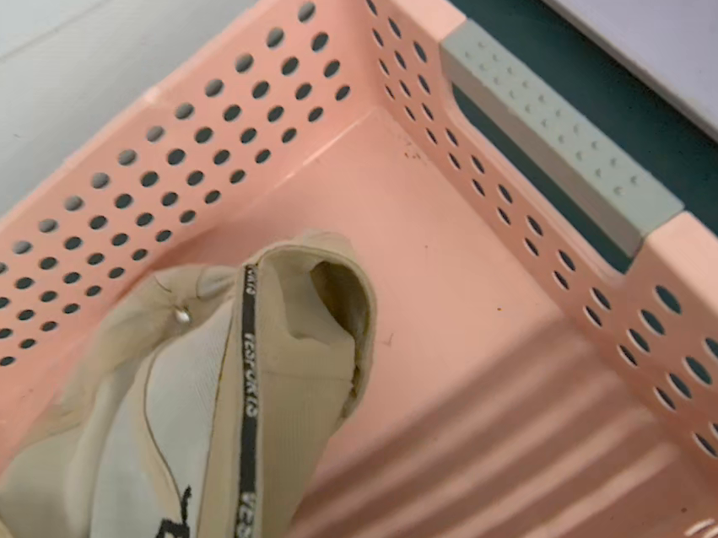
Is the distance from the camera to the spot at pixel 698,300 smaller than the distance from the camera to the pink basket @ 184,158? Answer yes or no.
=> Yes.
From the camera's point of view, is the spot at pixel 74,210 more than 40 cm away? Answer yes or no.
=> No.
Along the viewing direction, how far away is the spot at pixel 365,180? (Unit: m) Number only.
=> 0.264
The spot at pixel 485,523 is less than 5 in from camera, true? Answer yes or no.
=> No.
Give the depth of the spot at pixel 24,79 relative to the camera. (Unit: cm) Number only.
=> 26.7
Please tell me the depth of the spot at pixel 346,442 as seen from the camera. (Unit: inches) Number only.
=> 8.9
